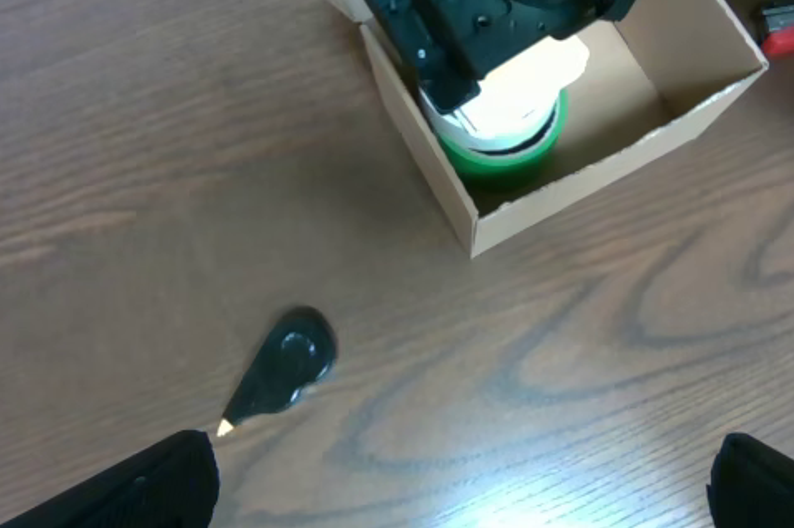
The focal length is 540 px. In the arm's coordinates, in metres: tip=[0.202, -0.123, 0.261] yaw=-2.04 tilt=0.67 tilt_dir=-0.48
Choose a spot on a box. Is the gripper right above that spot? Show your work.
Box: at (678, 62)
Going straight down, the gripper lands at: (451, 408)
Gap right in the picture: about 0.151 m
Gap up in the picture: about 0.233 m
Picture right, in the arm's axes = (cos(yaw), sin(yaw)) = (cos(-2.04), sin(-2.04)) = (-0.452, -0.892)
Picture up, in the arm's axes = (-sin(yaw), cos(yaw)) = (0.892, -0.452)
Move = gap right * picture right + gap up * picture up = 0.151 * (-0.452, -0.892) + 0.233 * (0.892, -0.452) = (0.140, -0.240) m
Goal = tip + move = (0.202, -0.123) + (0.140, -0.240) = (0.342, -0.363) m
Distance to move = sqrt(0.140^2 + (-0.240)^2) = 0.278 m
Lined up (within 0.02 m)? 0.278 >= 0.02, so no
